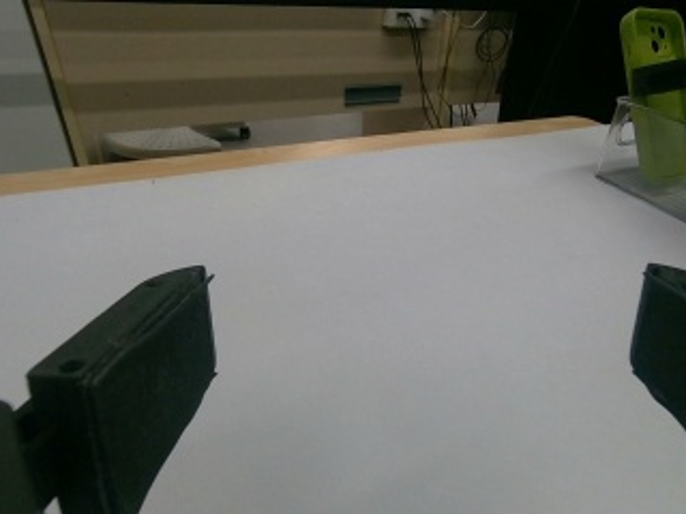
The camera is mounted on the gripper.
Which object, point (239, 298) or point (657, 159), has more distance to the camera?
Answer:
Out of point (239, 298) and point (657, 159), the one further from the camera is point (657, 159).
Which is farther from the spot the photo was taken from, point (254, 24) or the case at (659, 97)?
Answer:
Ranking point (254, 24) and the case at (659, 97) by depth, the farther comes out as point (254, 24).
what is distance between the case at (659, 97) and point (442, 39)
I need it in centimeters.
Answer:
Going straight from the case at (659, 97) to point (442, 39) covers 128.9 cm.
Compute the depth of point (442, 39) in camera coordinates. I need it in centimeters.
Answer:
Point (442, 39) lies at roughly 153.1 cm from the camera.
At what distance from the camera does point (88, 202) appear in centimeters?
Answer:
Point (88, 202) lies at roughly 34.9 cm from the camera.
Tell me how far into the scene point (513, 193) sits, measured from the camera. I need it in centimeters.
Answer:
Point (513, 193) has a depth from the camera of 38.9 cm.
